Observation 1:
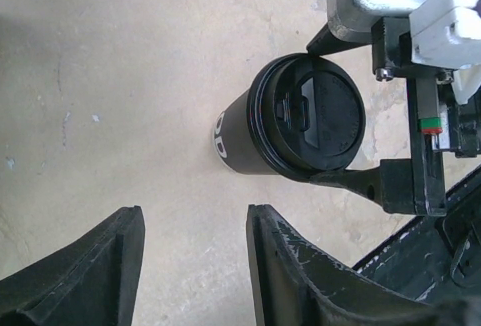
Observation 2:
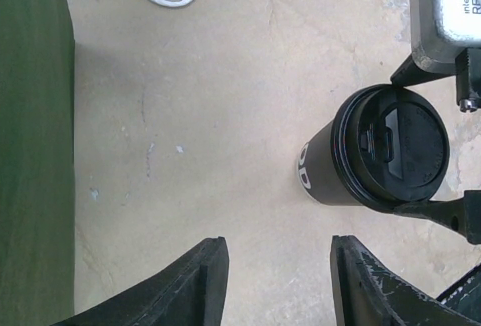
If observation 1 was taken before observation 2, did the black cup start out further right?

no

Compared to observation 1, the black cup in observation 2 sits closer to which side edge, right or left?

right

